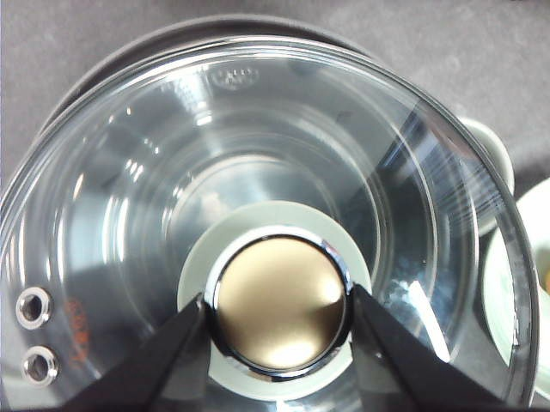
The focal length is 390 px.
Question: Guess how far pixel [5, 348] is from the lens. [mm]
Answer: roughly 156 mm

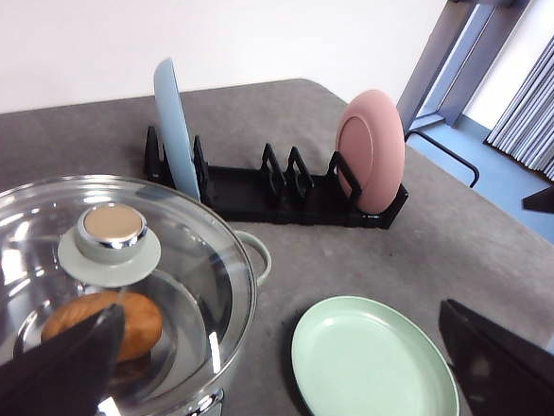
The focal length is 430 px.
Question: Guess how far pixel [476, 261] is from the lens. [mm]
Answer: roughly 745 mm

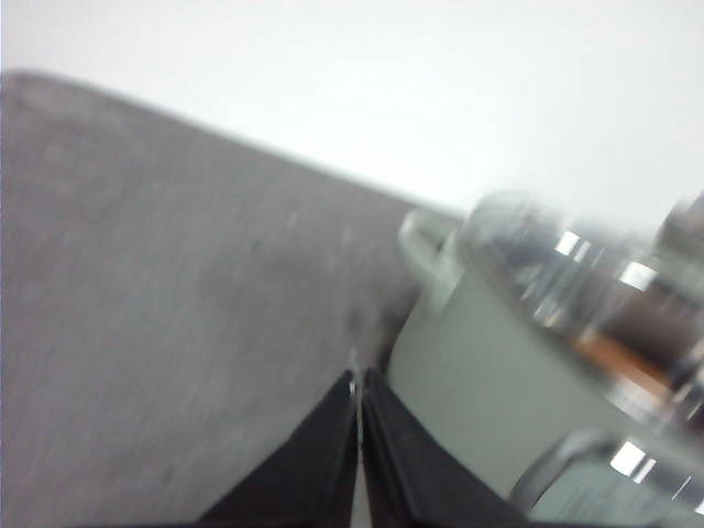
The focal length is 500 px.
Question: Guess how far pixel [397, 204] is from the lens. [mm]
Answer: roughly 732 mm

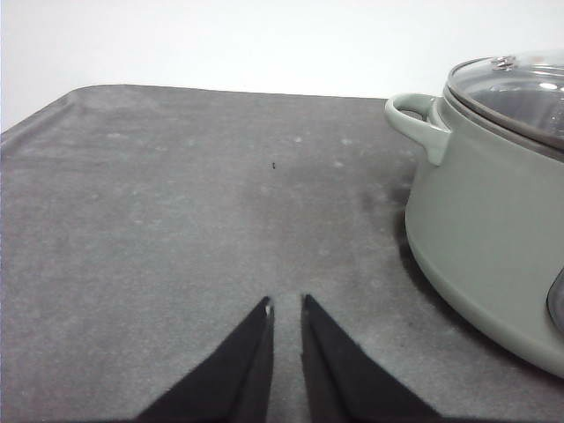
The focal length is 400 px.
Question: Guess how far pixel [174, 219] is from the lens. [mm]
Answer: roughly 368 mm

